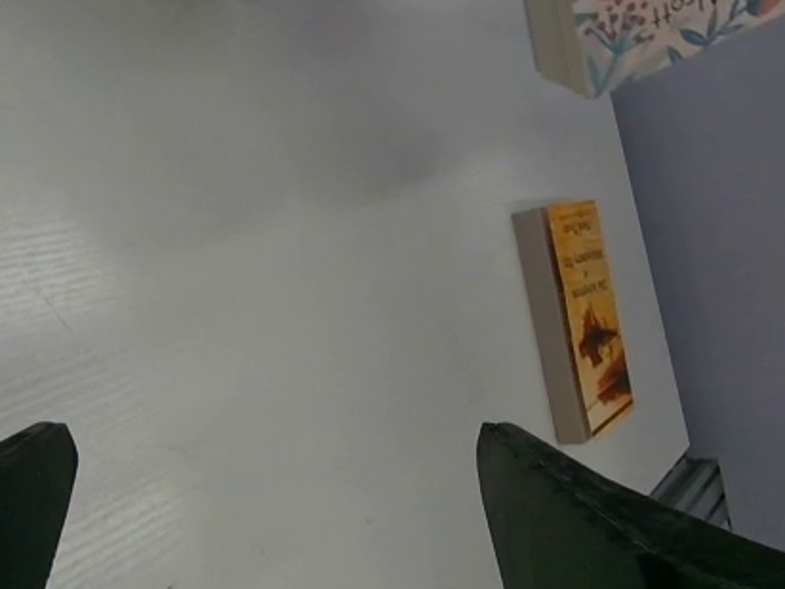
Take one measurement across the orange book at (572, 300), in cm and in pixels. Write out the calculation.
Physical span: about 17.0 cm
Edges: (553, 207), (599, 433)
Apparent span = sqrt((599 - 553)^2 + (433 - 207)^2) = 231 px
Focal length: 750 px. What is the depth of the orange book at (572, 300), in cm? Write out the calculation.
Depth = focal length * physical span / apparent span = 750 * 17.0 / 231 = 55.2 cm
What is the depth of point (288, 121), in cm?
38.9
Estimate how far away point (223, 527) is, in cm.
33.2
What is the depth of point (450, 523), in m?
0.448
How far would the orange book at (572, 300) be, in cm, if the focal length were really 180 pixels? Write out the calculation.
Depth = focal length * physical span / apparent span = 180 * 17.0 / 231 = 13.2 cm
